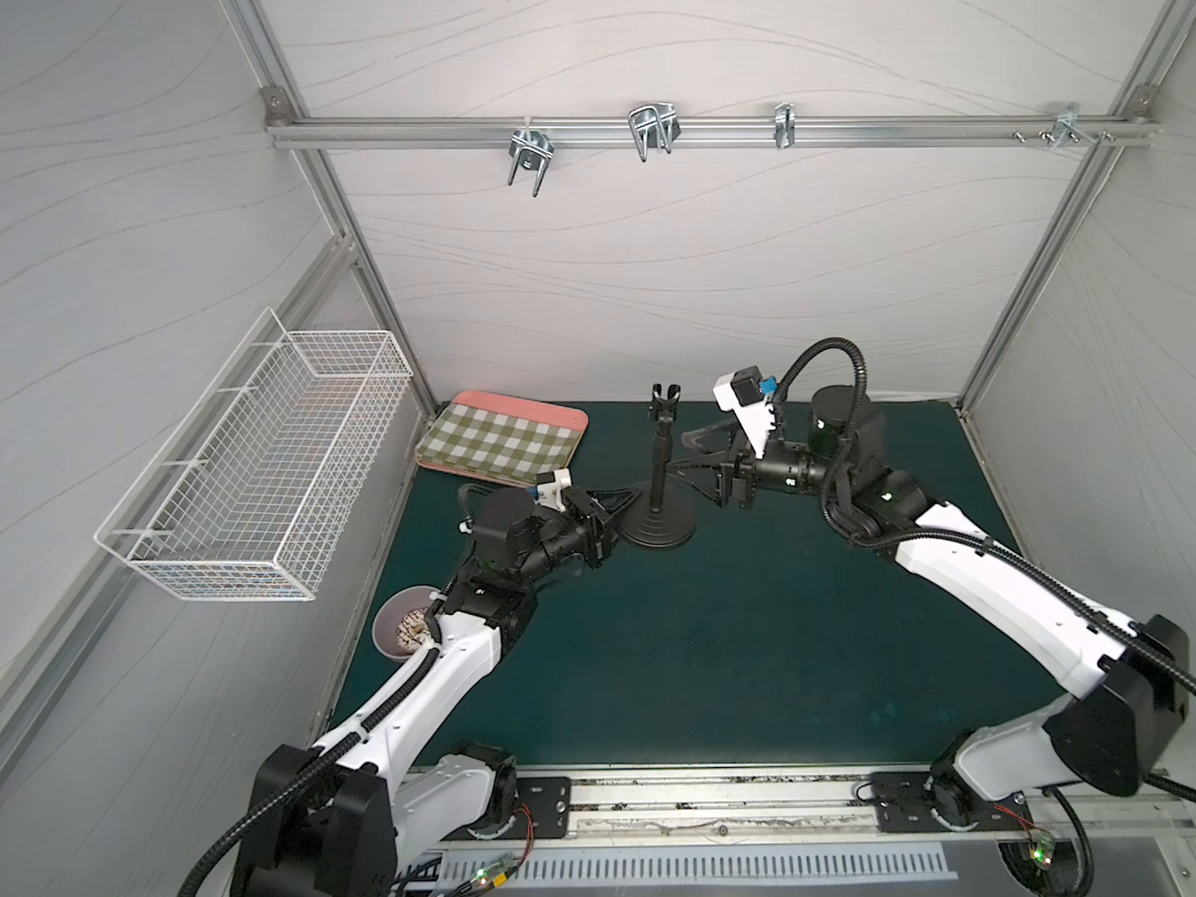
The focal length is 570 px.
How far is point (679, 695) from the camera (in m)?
0.858
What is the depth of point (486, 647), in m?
0.558
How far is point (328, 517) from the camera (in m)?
0.626
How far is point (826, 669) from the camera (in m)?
0.883
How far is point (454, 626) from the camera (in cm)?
56.6
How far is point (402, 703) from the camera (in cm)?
47.4
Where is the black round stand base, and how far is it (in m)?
(649, 530), 0.724 m
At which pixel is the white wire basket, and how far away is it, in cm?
(259, 487), 70.4 cm
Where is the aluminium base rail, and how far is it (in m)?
(603, 812), 0.768 m
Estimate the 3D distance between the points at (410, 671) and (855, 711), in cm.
62.7
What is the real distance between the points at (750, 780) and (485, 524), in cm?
52.5
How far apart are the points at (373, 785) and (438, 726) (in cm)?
10.7
